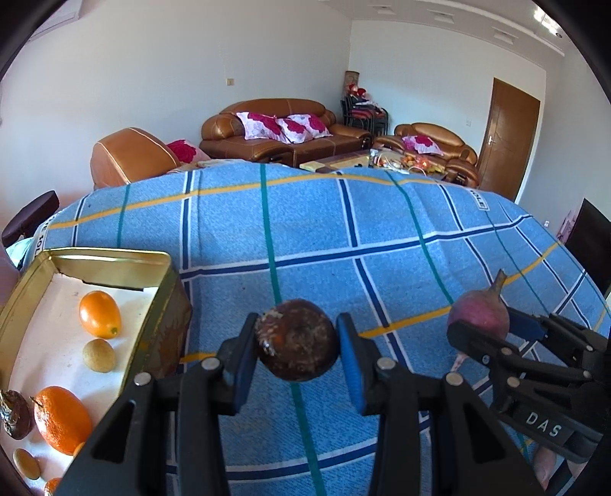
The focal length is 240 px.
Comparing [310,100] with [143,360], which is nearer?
[143,360]

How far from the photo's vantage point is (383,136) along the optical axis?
2827 millimetres

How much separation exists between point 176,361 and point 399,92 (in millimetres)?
4366

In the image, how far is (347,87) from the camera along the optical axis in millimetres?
3070

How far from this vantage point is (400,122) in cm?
316.5

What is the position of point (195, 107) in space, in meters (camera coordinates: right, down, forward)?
(-1.070, -1.602, 1.861)

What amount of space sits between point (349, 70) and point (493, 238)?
4.56 metres

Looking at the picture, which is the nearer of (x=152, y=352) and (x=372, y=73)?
(x=152, y=352)

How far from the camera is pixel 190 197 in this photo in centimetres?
20.5

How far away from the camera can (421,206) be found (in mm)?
234

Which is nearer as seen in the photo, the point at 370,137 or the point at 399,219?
the point at 399,219

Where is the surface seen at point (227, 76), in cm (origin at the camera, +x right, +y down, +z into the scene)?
(-79.0, -204.2, 189.6)

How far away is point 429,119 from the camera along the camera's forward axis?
284.4 centimetres

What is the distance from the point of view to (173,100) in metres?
1.64

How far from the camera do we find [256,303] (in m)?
0.18

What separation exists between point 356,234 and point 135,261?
0.20m

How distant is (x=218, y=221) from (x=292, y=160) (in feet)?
6.61

